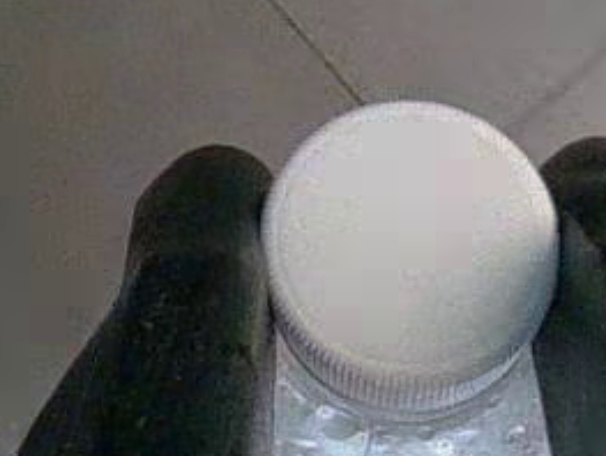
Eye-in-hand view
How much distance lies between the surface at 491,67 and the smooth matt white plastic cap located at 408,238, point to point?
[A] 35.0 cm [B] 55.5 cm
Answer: [B] 55.5 cm
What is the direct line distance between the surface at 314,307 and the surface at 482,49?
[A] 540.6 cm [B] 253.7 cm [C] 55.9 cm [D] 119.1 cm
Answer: [C] 55.9 cm
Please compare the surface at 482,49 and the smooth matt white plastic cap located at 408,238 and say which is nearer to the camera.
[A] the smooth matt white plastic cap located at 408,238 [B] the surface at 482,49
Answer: [A] the smooth matt white plastic cap located at 408,238
